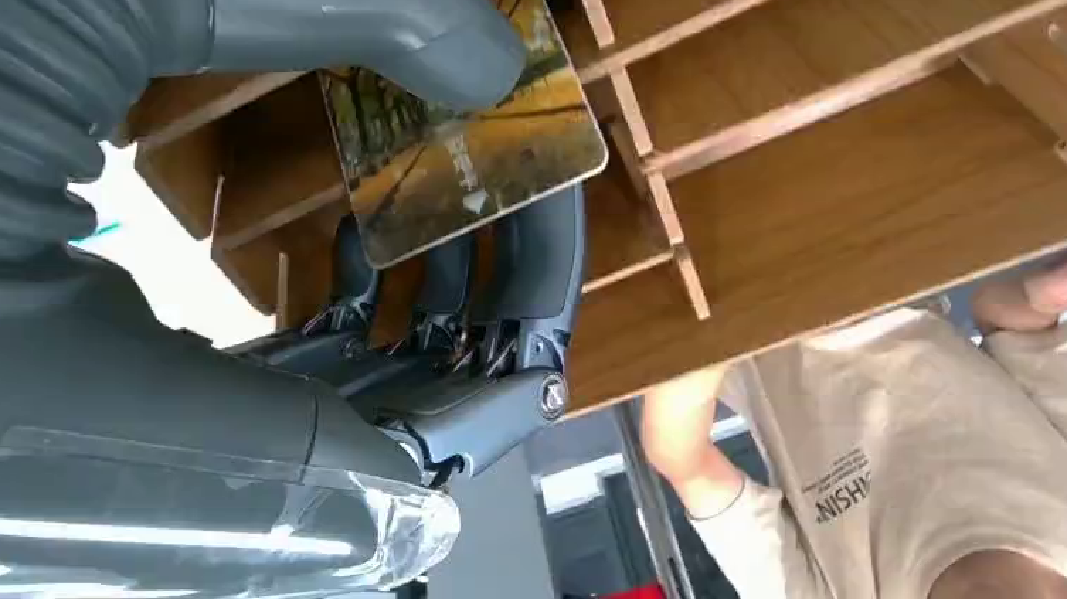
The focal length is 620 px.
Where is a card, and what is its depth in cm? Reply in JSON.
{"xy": [468, 147], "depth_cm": 12.6}
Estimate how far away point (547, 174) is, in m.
0.119
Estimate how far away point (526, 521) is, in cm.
105.0
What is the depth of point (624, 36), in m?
0.123
